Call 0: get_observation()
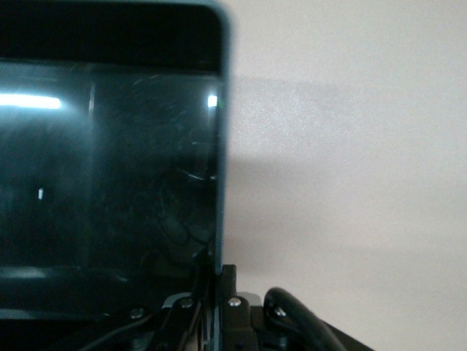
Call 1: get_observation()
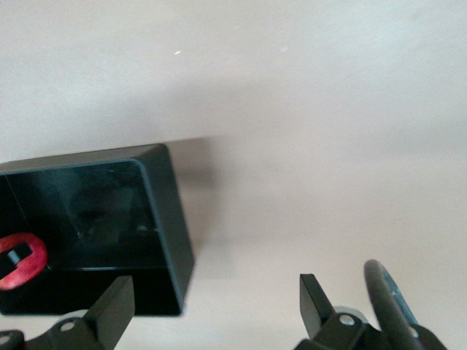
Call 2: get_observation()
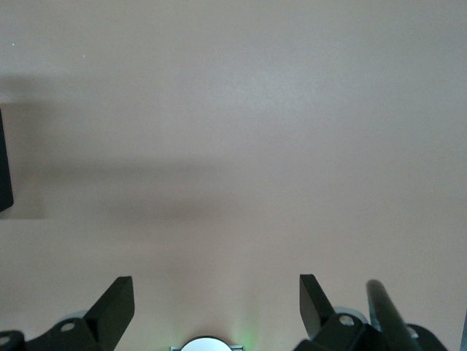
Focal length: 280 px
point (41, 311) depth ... 68.6 cm
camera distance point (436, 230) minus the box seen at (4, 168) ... 9.2 cm
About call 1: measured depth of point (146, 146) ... 40.3 cm
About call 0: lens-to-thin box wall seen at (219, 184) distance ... 24.3 cm
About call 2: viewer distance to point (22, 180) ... 62.0 cm
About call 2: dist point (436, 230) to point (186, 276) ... 61.5 cm
